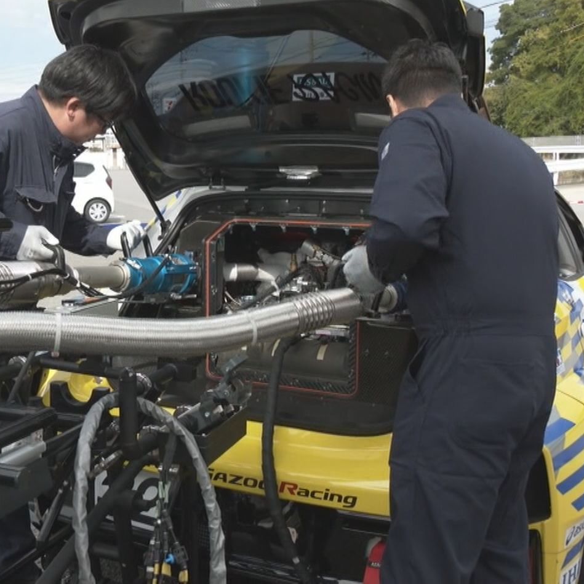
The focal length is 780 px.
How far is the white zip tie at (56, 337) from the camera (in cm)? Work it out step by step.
Opposite edges: (59, 312), (55, 356)
True size ≈ 9.7 cm
Size in the image = √((59 - 55)² + (356 - 312)²) = 44 px
Depth = focal length · true size / size in the image = 780 · 9.7 / 44 = 172.0 cm
